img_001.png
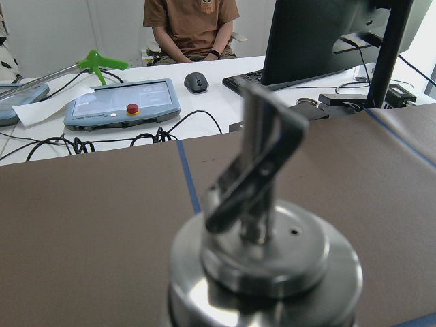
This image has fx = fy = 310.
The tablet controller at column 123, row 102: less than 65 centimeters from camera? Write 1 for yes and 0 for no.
0
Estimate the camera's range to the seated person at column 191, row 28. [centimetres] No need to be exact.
About 177 centimeters.
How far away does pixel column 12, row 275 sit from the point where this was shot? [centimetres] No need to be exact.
Depth: 36 centimeters.
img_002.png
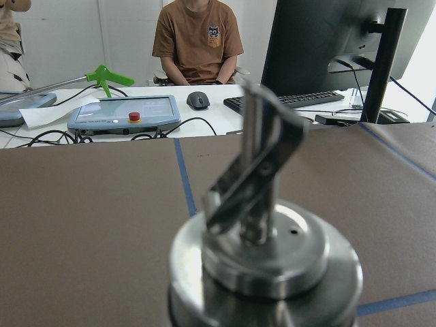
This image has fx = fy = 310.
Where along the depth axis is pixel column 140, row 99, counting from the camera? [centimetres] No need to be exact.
101 centimeters from the camera.
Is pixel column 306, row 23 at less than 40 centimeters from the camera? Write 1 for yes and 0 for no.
0
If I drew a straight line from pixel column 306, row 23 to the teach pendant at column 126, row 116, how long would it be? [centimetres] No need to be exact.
About 52 centimeters, straight-line.
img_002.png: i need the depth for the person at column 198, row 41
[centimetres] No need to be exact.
The depth is 185 centimeters.
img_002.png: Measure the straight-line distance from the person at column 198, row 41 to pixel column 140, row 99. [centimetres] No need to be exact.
That's roughly 99 centimeters.
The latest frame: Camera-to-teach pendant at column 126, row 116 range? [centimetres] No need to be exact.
The teach pendant at column 126, row 116 sits about 88 centimeters away.
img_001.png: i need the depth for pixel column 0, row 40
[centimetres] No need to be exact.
124 centimeters or so.
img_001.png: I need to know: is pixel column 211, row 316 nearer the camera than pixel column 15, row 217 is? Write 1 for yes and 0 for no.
1
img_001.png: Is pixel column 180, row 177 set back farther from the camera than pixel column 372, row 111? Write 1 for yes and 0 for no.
0
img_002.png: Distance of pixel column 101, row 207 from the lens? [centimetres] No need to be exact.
41 centimeters, roughly.
